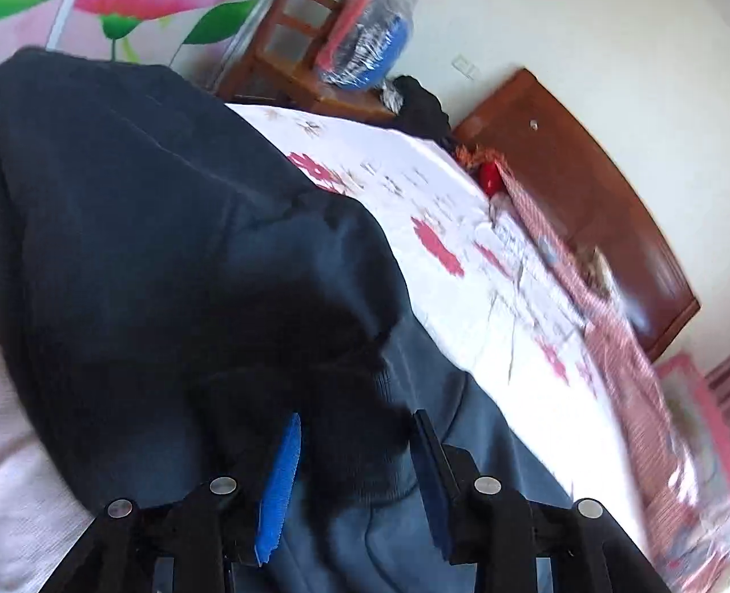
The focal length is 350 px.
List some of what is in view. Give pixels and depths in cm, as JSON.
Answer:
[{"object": "bunched cuff", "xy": [367, 442], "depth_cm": 12.7}]

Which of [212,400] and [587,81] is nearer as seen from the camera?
[212,400]

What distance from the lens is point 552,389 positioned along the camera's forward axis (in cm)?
47.3

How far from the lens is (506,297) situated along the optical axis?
0.579m

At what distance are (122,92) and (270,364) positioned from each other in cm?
24.6

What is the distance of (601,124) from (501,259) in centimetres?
149.5

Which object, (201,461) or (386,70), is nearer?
(201,461)

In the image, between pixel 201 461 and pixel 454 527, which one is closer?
pixel 454 527

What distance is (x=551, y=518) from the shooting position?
0.209 ft

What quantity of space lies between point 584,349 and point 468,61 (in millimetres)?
1659

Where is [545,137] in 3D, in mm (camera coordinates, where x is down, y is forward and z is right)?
(-865, 1553, 944)

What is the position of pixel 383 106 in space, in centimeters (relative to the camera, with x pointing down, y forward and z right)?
(-84.5, 139.8, 8.4)

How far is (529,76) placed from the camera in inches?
58.08

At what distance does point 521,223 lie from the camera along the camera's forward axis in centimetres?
120.3

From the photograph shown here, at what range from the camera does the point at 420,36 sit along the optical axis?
1636 millimetres

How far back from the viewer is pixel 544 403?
414 mm

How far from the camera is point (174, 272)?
152 millimetres

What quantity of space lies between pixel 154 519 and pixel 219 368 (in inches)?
3.52
